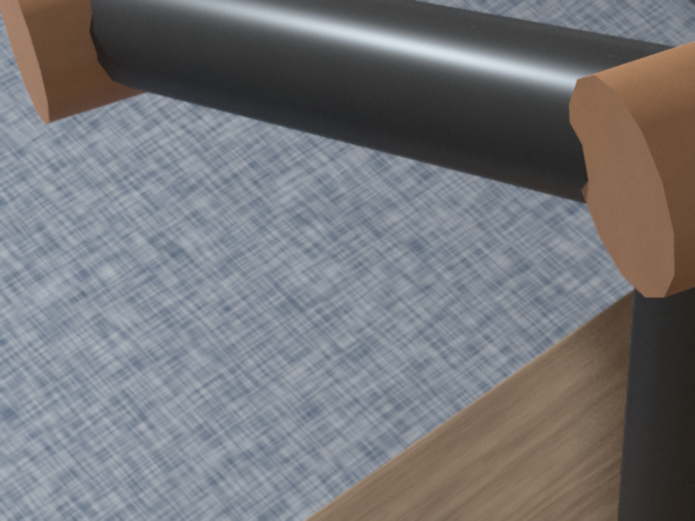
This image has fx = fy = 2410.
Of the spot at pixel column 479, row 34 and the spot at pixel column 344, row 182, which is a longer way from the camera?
the spot at pixel column 344, row 182

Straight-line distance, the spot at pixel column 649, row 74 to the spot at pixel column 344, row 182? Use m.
1.6 m

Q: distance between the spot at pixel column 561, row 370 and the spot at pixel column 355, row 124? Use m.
0.4 m

